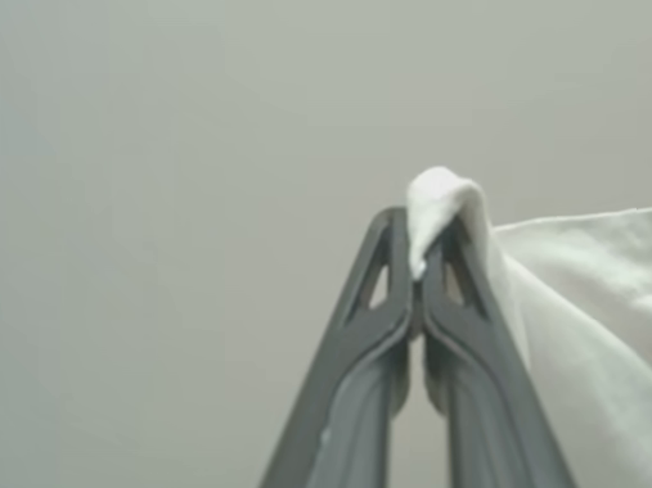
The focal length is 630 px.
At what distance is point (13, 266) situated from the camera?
0.588m

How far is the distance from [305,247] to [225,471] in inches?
9.40

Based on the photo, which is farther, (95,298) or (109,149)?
(95,298)

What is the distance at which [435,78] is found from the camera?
1.801ft

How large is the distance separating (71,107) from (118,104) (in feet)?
0.122

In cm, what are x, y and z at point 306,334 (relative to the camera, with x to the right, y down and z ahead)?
(-1.7, 8.7, 62.9)

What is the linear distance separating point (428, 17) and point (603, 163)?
22.4cm

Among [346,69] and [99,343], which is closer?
[346,69]

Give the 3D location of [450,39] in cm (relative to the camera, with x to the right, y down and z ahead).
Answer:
(11.3, -18.6, 54.5)

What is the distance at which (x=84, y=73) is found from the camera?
0.522 metres

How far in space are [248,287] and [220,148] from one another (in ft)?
0.459

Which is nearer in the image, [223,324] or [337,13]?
[337,13]

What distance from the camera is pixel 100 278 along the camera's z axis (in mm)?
599

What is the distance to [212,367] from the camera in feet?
2.062

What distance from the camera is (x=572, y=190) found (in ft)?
1.936

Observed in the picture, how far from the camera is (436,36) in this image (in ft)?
1.784

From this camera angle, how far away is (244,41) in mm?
528

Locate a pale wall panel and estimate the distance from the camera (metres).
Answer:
(210, 64), 0.528 metres
